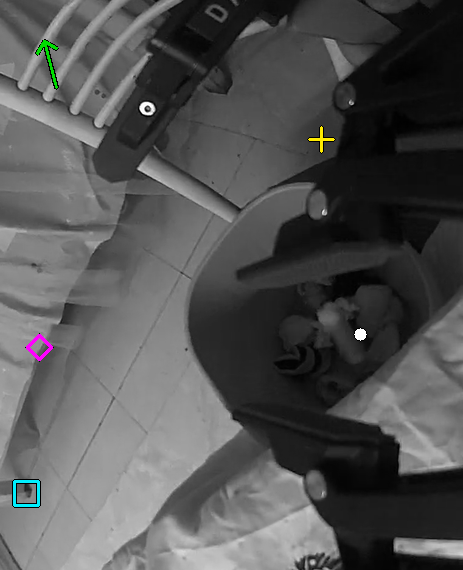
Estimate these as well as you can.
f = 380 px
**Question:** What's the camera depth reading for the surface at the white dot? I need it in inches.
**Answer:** 18.5

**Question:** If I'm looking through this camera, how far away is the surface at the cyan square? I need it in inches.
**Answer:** 53.1

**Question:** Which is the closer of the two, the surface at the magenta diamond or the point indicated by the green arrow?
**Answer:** point indicated by the green arrow

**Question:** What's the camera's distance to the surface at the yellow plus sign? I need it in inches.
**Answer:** 40.3

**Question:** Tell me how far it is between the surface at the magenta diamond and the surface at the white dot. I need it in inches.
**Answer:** 39.5

